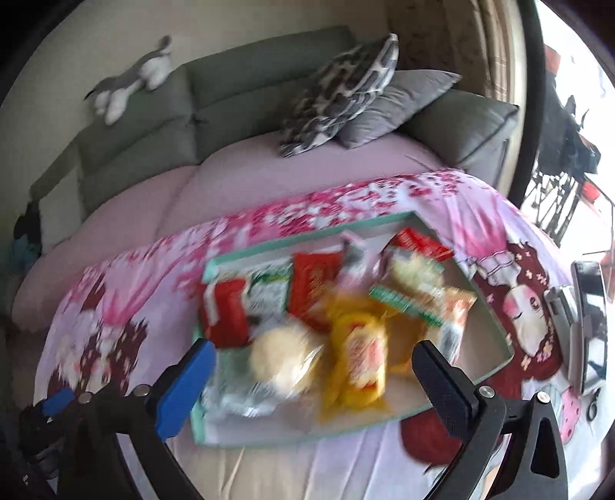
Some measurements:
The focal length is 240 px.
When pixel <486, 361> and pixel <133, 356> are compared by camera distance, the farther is pixel <133, 356>.
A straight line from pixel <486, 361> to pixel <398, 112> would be 0.58 meters long.
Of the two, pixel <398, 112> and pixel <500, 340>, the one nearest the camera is pixel <500, 340>.
